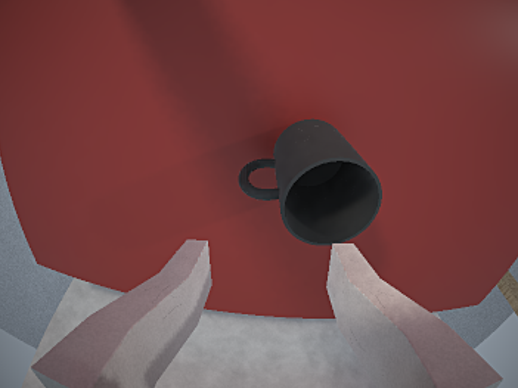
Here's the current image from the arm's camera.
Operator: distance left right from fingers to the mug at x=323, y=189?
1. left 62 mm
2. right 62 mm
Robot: 2. right 62 mm
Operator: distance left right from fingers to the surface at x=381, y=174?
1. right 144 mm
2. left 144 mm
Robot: 1. right 144 mm
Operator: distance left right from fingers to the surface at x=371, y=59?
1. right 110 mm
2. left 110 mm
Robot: 1. right 110 mm
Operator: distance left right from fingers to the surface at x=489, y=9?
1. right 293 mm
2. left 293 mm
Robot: 1. right 293 mm
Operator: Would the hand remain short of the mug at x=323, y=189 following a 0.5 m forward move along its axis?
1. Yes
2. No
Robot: 2. No
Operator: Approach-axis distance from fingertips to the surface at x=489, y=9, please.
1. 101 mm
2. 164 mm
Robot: 2. 164 mm
